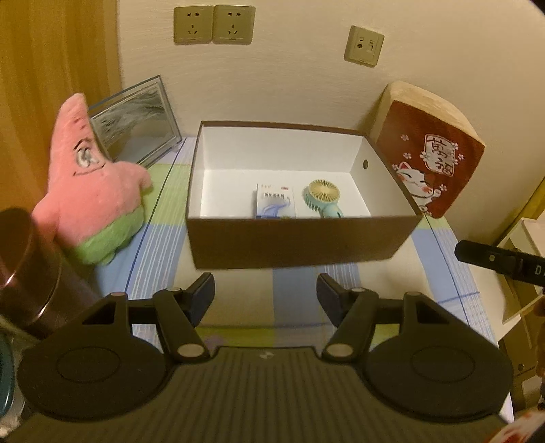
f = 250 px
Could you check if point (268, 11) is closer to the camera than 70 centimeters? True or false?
true
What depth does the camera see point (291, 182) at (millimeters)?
535 millimeters from the camera.
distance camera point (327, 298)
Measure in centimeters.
About 12.1 centimeters.
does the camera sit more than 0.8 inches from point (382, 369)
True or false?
true
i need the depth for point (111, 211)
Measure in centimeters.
Somewhere near 29.6 centimeters.
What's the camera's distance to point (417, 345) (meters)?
0.055 meters from the camera.
